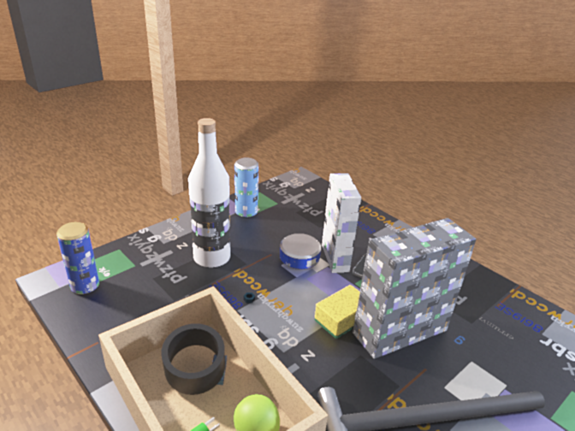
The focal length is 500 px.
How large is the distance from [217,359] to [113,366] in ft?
0.500

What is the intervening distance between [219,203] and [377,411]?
45.3 cm

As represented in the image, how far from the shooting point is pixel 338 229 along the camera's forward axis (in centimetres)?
95.3

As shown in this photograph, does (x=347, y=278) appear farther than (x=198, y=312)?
Yes

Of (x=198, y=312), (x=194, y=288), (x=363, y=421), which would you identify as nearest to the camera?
(x=363, y=421)

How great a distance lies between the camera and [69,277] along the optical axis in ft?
2.942

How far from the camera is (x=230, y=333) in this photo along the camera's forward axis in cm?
81.4

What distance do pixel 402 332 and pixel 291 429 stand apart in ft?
0.927

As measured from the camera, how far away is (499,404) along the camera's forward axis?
2.444ft

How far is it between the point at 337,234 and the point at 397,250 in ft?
0.736

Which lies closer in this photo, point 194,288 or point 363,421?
point 363,421

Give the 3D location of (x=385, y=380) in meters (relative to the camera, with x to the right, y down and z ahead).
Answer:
(0.156, 0.264, 0.797)

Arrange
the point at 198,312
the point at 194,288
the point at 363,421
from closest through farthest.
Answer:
the point at 363,421 → the point at 198,312 → the point at 194,288

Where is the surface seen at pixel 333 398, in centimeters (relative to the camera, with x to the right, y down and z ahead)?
(6.7, 27.0, 73.4)

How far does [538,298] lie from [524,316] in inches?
2.75

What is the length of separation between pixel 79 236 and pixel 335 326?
1.547ft

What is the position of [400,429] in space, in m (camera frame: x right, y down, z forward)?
(0.163, 0.312, 0.726)

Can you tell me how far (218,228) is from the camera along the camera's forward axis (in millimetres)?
961

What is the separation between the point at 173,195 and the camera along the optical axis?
2427 mm

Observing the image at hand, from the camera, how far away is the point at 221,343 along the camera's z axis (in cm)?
75.3

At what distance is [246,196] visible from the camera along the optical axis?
3.702ft

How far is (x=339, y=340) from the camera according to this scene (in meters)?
0.862

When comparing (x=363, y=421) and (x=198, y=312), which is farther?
(x=198, y=312)
